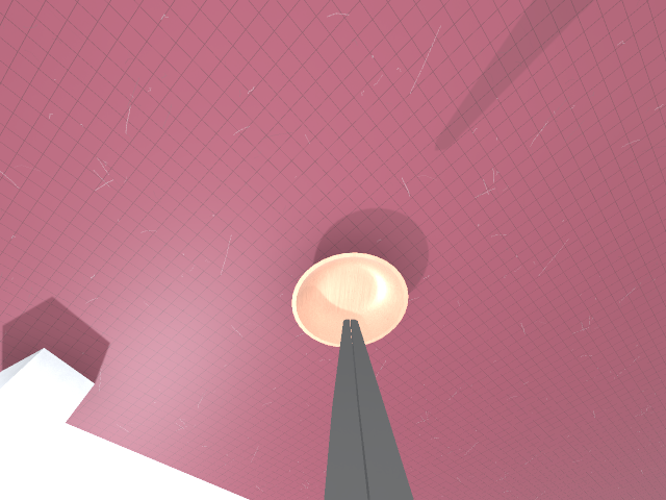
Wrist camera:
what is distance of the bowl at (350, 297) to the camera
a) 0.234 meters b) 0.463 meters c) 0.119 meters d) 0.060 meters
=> a
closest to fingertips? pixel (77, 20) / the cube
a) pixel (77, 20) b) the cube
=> a
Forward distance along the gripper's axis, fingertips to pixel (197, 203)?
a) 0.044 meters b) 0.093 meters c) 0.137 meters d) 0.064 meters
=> d
